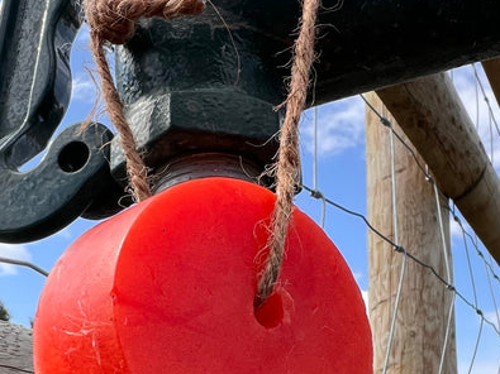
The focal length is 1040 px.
Query: From the camera, how far is the round red soap at (x=201, y=353)? A rough figure will do. Reply in plain English.
Result: 23 centimeters, roughly.
Query: From the camera, how far is the rope knot at (x=136, y=8)? A rough figure will do. Reply in plain English.
Result: 26 centimeters, roughly.
Query: From the camera, how far is the point at (x=128, y=273)? A rough figure will do. Reply in plain English.
Result: 23 centimeters, roughly.
Query: From the camera, how far is the point at (x=410, y=24)? A rough figure will do. Reply in plain English.
Result: 29 centimeters, roughly.
Query: From the camera, how far is the point at (x=117, y=349)? A rough figure will do. Reply in plain English.
Result: 22 centimeters, roughly.
Query: From the camera, how far is the point at (x=10, y=34)? A rough figure will do. Reply in plain English.
Result: 31 centimeters, roughly.
